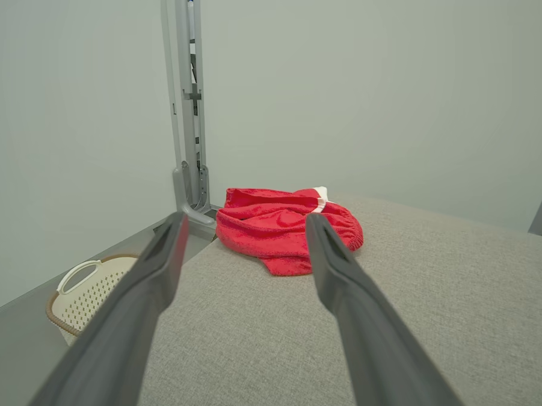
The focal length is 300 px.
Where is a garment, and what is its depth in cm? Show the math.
Position in the image: (283, 228)
Edge pixels: (215, 233), (362, 230)
Apparent size = √((362 - 215)² + (233 - 230)²) = 147 px
True size ≈ 19.0 cm
Distance from the camera = focal length · true size / apparent size = 300 · 19.0 / 147 = 38.8 cm
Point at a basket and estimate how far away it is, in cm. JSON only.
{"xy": [85, 295], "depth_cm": 68.1}
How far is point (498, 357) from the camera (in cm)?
23.7
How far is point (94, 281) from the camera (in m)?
0.708
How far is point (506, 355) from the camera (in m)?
0.239
